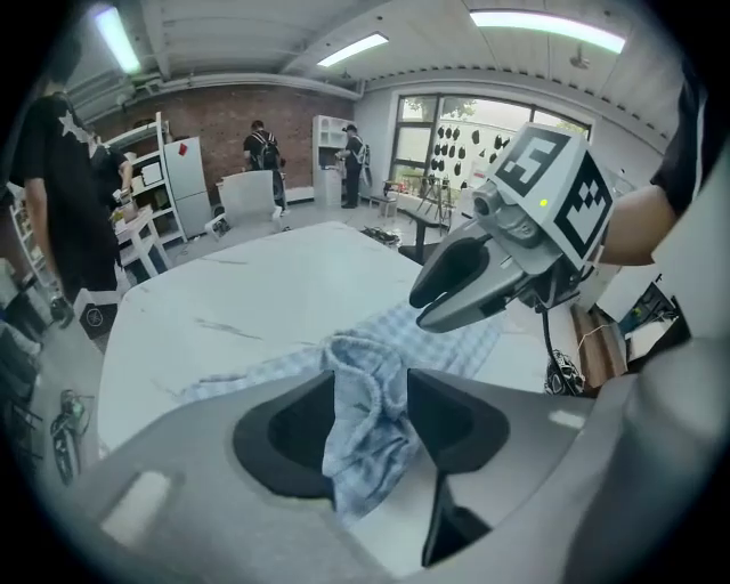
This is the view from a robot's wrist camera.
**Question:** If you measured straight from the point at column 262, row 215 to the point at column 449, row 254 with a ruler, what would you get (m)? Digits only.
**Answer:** 1.664

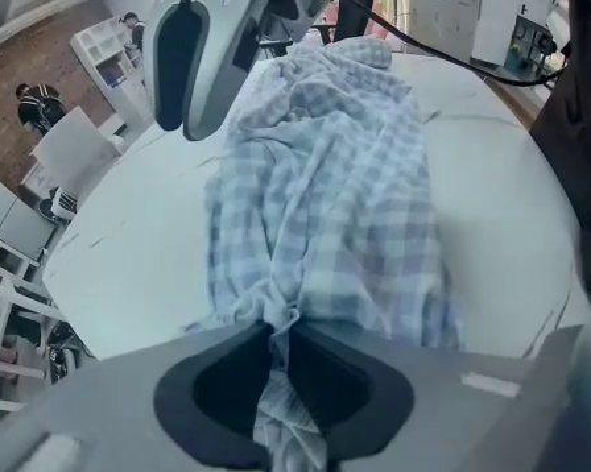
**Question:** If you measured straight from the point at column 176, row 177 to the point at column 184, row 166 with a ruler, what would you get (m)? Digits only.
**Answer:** 0.020

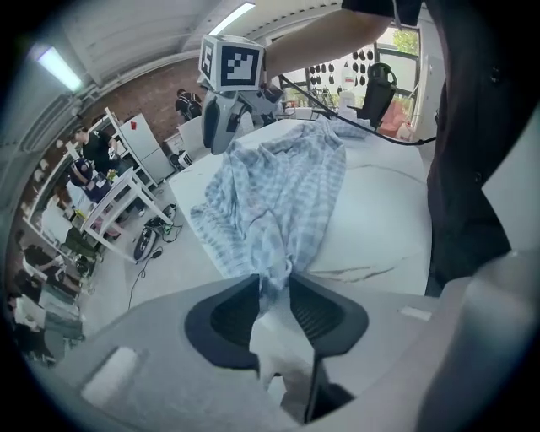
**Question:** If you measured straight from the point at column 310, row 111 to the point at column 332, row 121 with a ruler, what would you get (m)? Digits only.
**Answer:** 3.566

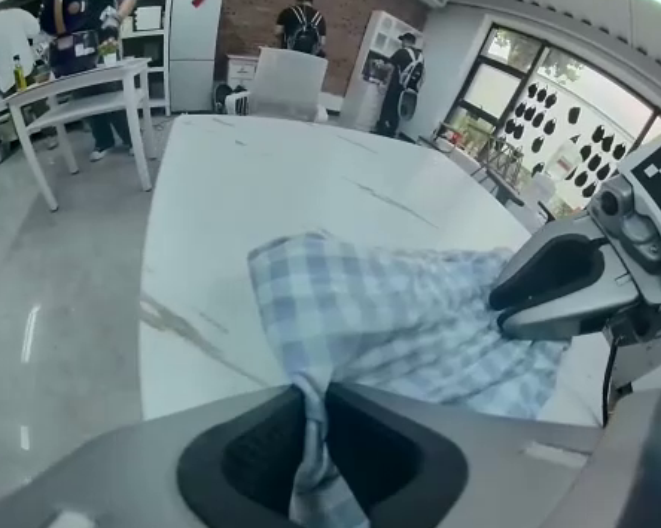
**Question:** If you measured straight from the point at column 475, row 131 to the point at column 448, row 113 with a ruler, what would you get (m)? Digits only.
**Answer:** 0.604

